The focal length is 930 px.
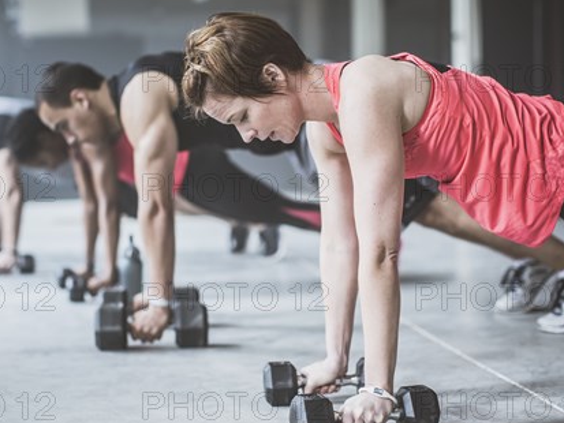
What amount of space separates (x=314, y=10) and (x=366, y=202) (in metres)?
12.7

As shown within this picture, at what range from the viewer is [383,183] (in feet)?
4.50

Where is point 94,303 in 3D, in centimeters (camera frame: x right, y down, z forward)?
(-62, 31, 308)

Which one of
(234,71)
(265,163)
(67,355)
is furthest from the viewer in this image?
(265,163)

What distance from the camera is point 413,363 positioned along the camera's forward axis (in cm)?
204

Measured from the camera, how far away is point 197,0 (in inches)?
544

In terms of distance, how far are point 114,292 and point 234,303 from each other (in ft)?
2.59

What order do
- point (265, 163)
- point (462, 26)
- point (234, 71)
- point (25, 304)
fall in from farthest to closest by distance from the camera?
point (265, 163), point (462, 26), point (25, 304), point (234, 71)

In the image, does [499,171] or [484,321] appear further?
[484,321]

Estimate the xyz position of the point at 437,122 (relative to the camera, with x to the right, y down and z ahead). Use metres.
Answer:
(0.24, -0.14, 1.45)

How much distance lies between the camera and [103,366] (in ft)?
6.75

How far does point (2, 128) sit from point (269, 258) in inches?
52.8

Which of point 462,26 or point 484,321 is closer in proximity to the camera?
point 484,321

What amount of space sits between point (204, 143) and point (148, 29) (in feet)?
38.4

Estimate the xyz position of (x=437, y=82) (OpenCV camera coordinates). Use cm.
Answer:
(25, -20, 147)

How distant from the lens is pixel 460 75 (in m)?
1.54

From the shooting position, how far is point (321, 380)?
1722mm

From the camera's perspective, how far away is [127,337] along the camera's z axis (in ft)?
7.65

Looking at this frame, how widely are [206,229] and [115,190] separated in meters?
3.11

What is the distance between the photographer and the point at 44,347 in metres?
2.29

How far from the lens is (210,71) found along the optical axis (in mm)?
1412

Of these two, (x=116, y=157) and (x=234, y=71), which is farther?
(x=116, y=157)

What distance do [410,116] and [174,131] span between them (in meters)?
1.05
